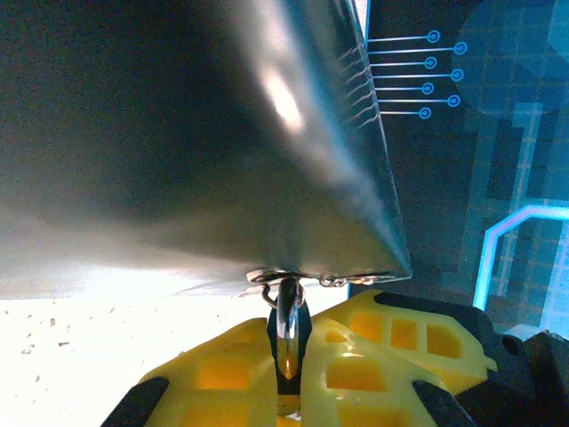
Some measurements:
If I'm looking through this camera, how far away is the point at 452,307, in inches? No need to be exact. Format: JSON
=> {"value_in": 5}
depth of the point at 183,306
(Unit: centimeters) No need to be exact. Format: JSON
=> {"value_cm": 18}
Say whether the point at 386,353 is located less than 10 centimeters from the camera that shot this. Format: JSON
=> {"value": true}
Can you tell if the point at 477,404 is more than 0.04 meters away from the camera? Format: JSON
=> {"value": true}
